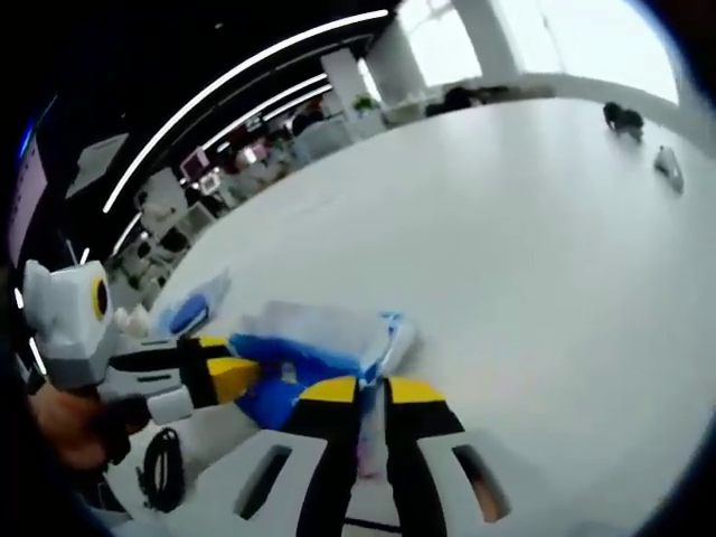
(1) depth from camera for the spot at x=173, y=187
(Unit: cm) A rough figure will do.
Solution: Estimated at 347 cm.
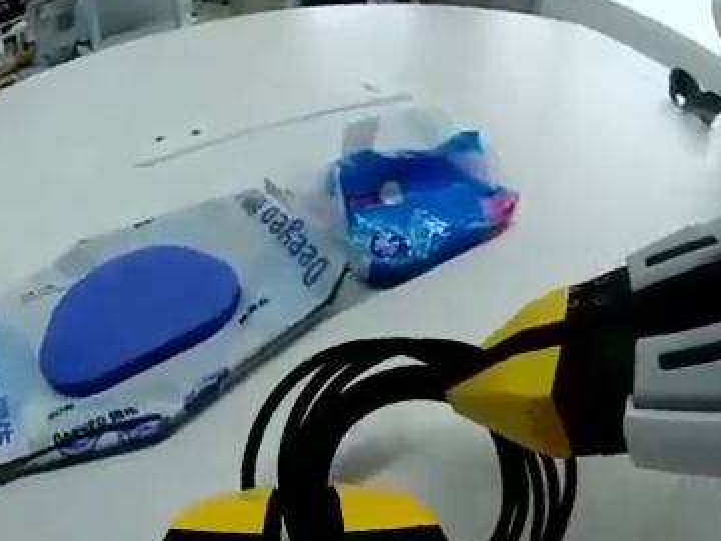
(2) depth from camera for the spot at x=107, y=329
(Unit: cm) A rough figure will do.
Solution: Estimated at 18 cm.
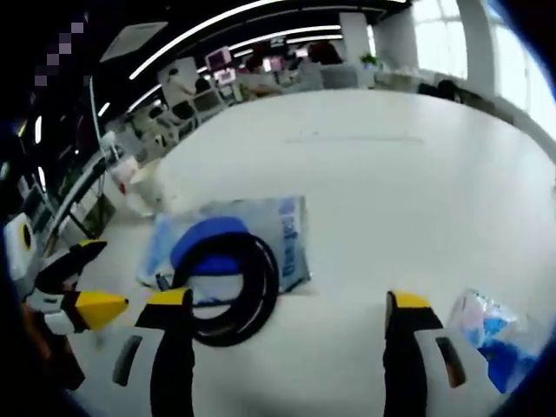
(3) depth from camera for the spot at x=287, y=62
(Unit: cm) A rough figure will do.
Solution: Estimated at 243 cm.
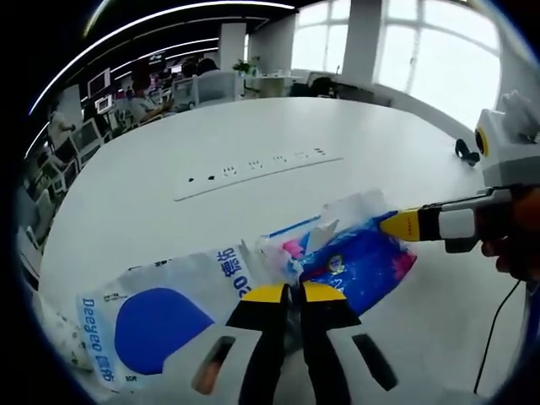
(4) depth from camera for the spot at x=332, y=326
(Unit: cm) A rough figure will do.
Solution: Estimated at 6 cm.
